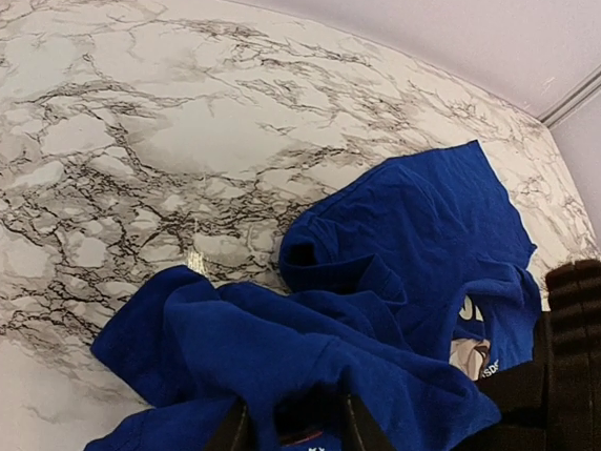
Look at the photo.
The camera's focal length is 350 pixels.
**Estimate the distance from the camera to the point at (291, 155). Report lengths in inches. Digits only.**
12.0

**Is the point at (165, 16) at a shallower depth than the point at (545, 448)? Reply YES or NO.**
NO

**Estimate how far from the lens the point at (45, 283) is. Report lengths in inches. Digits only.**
7.1

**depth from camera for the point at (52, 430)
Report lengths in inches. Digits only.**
5.7

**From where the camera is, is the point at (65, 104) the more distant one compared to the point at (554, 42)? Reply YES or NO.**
NO

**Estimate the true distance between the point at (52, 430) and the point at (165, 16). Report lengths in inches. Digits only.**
15.4

